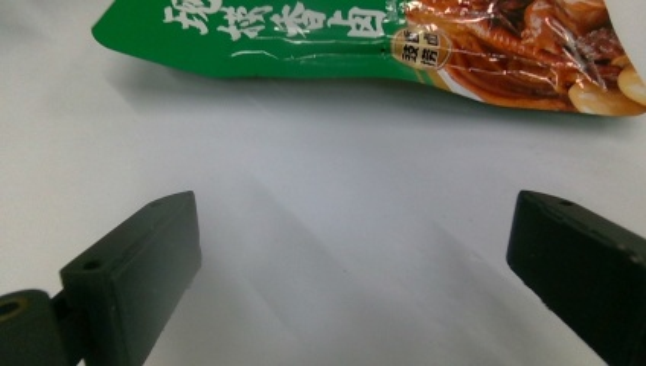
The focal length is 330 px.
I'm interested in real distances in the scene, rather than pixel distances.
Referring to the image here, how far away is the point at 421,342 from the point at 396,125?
8.1cm

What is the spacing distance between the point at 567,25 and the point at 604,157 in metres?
0.07

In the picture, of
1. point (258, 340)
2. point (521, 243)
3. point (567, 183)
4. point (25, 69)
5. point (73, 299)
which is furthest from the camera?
point (25, 69)

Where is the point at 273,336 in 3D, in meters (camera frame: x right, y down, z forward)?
(-0.016, 0.049, 0.105)

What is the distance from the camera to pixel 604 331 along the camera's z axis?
0.06 metres

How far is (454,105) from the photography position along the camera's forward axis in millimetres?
141

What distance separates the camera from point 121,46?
132 mm

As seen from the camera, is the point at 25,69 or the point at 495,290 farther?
the point at 25,69

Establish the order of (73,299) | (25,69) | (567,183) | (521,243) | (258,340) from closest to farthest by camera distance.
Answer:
(73,299)
(521,243)
(258,340)
(567,183)
(25,69)

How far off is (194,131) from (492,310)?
0.13 meters

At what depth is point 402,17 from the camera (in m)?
0.15

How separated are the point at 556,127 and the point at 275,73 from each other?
0.12 meters

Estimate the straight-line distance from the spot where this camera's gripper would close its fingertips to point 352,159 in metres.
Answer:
0.02

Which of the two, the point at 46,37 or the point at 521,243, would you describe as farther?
the point at 46,37

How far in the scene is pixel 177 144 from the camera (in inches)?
5.33

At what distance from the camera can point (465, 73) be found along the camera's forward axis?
0.452 feet

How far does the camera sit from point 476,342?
103 millimetres

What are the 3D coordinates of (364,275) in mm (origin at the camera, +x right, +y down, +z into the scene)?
(14, 31, 112)

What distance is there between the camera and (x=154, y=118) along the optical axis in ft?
0.46

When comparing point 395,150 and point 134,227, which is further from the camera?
point 395,150

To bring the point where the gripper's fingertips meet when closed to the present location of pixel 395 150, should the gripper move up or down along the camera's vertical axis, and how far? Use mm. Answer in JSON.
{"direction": "up", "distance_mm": 19}

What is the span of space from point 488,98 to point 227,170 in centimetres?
10.9

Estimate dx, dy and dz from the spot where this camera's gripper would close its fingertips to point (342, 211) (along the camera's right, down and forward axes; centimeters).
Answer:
(-0.2, 0.4, 1.0)

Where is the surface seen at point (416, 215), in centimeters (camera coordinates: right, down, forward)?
(3.4, 1.2, 12.1)

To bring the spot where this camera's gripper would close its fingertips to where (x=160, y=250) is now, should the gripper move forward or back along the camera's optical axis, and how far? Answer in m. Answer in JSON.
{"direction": "back", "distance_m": 0.042}

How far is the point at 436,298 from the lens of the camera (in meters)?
0.11

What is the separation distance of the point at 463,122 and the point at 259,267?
100mm
